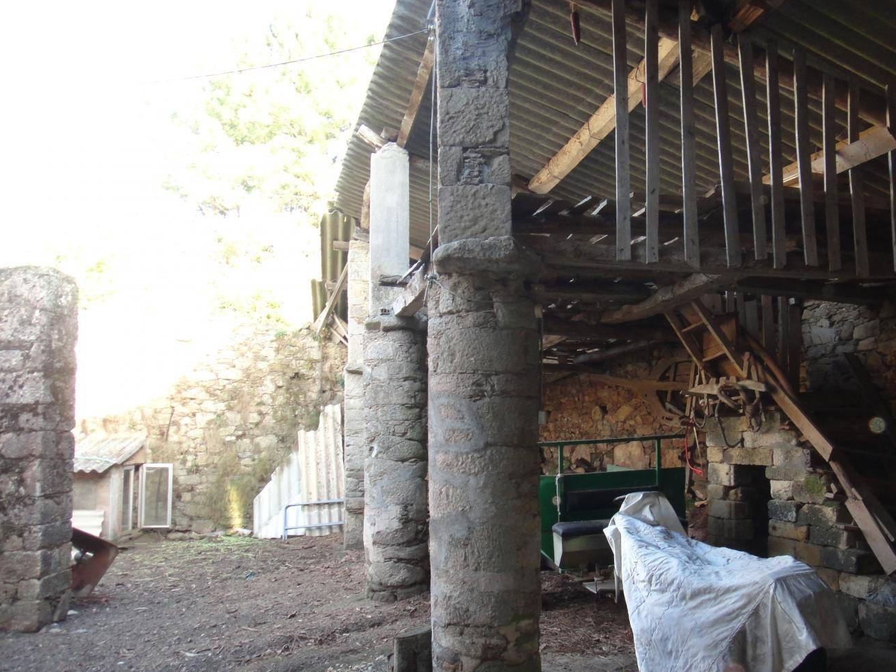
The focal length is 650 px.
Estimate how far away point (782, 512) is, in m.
6.20
